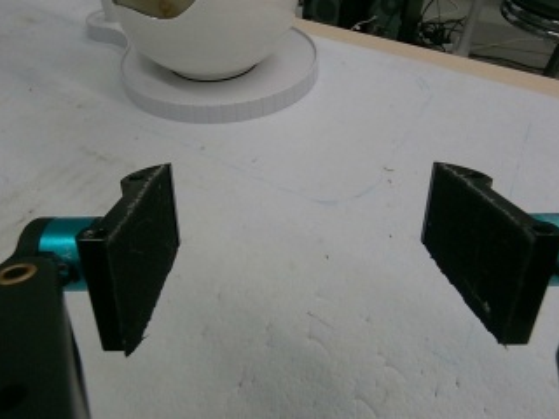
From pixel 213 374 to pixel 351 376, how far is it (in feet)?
0.18

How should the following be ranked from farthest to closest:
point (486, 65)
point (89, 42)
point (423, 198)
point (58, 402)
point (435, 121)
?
point (89, 42) > point (486, 65) > point (435, 121) > point (423, 198) > point (58, 402)

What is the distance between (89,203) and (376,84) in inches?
9.11

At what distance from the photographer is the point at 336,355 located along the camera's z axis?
0.16m

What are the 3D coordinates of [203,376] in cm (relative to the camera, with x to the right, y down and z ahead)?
(-3.1, 6.8, 15.3)

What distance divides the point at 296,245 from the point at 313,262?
1.4 cm

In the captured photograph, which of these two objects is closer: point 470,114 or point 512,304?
point 512,304

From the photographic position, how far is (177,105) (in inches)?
10.69

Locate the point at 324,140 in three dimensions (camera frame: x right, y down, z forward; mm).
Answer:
(30, -47, 260)

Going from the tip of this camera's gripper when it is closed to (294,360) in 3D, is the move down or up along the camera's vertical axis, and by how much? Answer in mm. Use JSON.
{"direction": "down", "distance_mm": 56}

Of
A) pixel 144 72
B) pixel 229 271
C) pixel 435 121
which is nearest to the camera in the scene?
pixel 229 271

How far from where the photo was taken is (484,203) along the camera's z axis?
3.45 inches

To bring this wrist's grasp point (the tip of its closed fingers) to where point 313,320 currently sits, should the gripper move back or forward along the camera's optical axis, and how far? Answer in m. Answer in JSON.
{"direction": "forward", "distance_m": 0.057}

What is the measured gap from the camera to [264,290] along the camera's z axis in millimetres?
180

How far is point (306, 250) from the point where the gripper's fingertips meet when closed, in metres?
0.09

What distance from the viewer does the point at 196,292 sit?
0.589ft

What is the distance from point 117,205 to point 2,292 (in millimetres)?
29

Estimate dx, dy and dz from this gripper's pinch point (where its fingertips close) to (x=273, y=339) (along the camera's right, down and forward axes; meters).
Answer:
(-0.009, 0.050, 0.051)

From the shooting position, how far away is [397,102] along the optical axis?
29.1 centimetres

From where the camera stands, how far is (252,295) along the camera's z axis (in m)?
0.18

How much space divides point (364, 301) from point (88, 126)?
22.8cm

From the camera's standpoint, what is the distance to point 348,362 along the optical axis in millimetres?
157

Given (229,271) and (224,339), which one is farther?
(229,271)

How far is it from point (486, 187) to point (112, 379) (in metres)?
0.15

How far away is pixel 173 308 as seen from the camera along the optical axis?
174mm

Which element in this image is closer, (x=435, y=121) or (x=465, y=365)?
(x=465, y=365)

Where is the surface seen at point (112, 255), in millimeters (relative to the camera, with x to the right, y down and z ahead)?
(-33, 9, 73)
